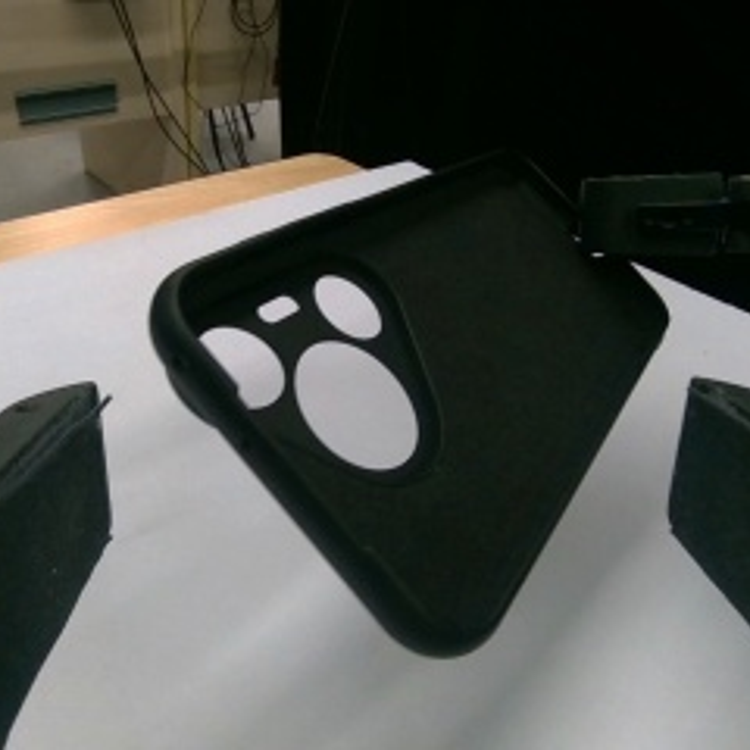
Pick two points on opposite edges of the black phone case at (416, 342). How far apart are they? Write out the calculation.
True size ≈ 8.2 cm
Edges: (308, 220), (563, 508)
Size in the image = √((563 − 308)² + (508 − 220)²) = 385 px
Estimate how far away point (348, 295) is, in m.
0.39
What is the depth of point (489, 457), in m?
0.14
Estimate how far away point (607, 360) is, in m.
0.19
